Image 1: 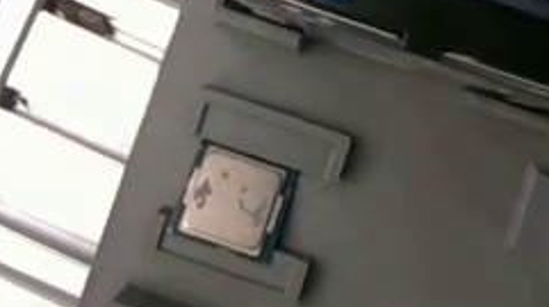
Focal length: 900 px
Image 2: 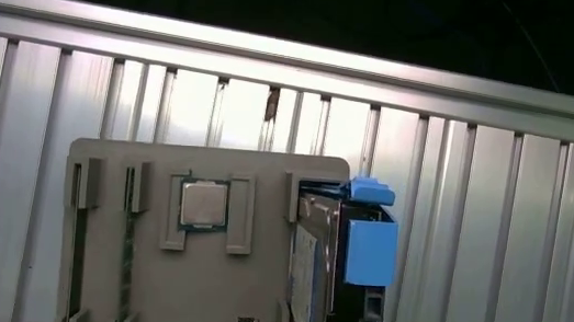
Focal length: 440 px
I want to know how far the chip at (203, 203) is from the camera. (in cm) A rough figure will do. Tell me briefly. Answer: Roughly 31 centimeters.
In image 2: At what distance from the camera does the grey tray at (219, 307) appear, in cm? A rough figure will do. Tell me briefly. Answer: 32 centimeters.
